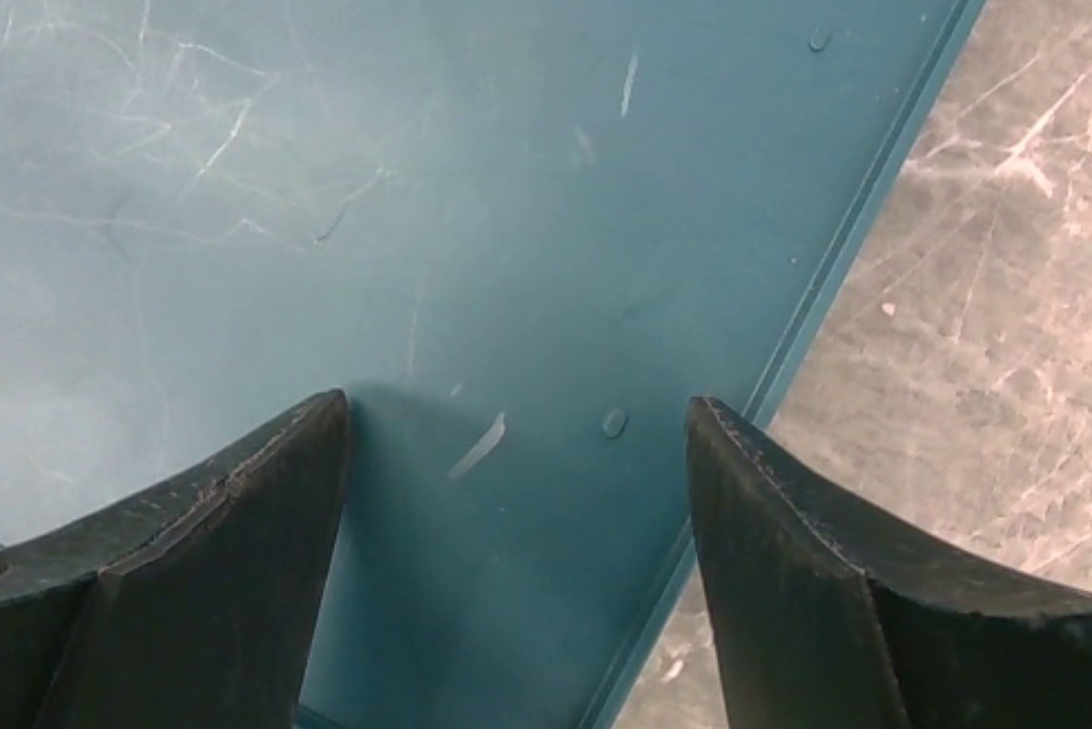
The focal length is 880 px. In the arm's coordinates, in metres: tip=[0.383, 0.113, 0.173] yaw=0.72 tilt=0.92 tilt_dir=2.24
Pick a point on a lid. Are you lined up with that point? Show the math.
Lid: at (368, 67)
Going straight down, the gripper lands at: (511, 413)
Error right in the image ≈ -0.025 m
Error up in the image ≈ 0.062 m
Image right, in the arm's axes = (cos(yaw), sin(yaw)) = (cos(0.72), sin(0.72)) = (0.752, 0.659)
Image up, in the arm's axes = (-sin(yaw), cos(yaw)) = (-0.659, 0.752)
Move = error right * image right + error up * image up = -0.025 * (0.752, 0.659) + 0.062 * (-0.659, 0.752) = (-0.060, 0.030) m
New position = tip + move = (0.383, 0.113) + (-0.060, 0.030) = (0.323, 0.143) m
Distance to move = sqrt((-0.060)^2 + 0.030^2) = 0.067 m
Lined up (within 0.02 m)? 0.067 >= 0.02, so no
